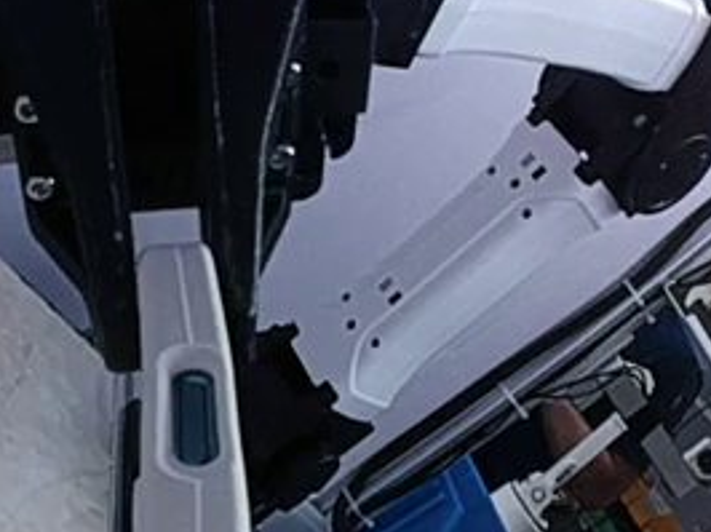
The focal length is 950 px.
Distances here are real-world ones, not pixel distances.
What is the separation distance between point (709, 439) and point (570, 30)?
640mm

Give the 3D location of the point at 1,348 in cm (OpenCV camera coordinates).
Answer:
(-21.7, 5.2, 55.4)

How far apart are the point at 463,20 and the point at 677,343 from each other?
0.58m

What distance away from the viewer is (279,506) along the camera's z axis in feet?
1.85

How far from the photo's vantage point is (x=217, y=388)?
116mm

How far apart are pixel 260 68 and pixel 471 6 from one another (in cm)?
19.6

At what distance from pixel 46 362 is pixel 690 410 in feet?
2.01

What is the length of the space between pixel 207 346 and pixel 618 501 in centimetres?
411.8

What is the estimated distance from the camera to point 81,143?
166 millimetres

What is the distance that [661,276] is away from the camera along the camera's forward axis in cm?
83.0

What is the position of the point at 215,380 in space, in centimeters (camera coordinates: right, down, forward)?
(-1.7, 1.4, 11.7)

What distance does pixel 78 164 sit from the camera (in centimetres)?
16.6

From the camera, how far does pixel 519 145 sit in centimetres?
59.1

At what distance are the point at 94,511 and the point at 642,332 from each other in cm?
53.8

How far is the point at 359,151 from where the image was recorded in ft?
2.46

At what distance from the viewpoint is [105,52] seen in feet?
0.57

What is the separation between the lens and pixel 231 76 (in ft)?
0.56

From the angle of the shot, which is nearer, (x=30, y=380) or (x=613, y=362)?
(x=30, y=380)

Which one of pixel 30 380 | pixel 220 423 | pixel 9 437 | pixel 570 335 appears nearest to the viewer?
pixel 220 423

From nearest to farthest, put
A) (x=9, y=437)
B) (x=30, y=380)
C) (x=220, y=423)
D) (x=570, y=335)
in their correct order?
(x=220, y=423)
(x=9, y=437)
(x=30, y=380)
(x=570, y=335)

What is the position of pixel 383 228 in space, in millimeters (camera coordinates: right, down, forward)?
(23, -31, 784)

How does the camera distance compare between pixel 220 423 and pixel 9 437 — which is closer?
pixel 220 423
